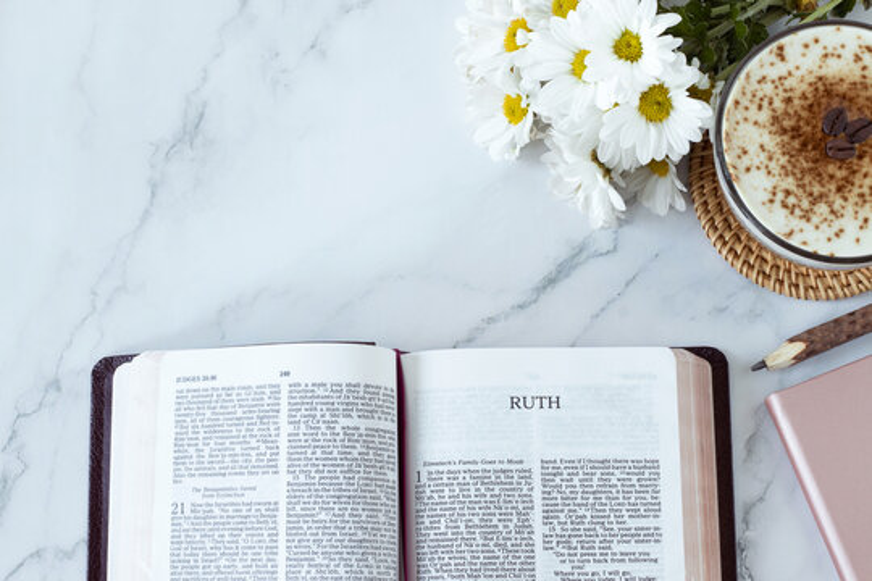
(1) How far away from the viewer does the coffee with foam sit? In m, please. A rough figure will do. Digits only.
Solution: 0.58
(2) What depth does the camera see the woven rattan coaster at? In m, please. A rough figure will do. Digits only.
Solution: 0.61
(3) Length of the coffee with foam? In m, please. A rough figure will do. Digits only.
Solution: 0.08
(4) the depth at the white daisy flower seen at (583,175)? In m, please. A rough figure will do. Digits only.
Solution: 0.59
